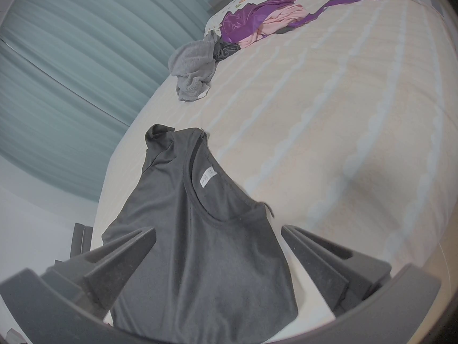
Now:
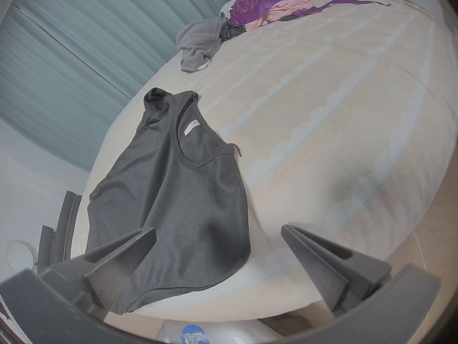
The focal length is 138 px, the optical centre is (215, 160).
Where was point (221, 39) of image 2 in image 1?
[215, 60]
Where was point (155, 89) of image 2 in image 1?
[155, 126]
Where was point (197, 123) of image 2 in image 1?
[213, 171]
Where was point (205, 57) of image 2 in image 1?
[203, 83]
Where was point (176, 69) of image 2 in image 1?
[172, 96]
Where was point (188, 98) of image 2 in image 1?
[196, 139]
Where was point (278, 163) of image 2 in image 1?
[316, 226]
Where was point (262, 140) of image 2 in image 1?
[295, 199]
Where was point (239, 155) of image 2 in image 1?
[272, 216]
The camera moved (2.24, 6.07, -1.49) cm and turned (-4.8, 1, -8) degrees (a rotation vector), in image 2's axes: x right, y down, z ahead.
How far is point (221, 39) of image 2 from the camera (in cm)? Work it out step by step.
In image 1: (215, 60)
Lens distortion: too large to triangulate
Depth: about 40.2 cm
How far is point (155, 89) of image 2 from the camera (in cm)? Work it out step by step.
In image 1: (155, 126)
Lens distortion: too large to triangulate
Depth: about 33.8 cm
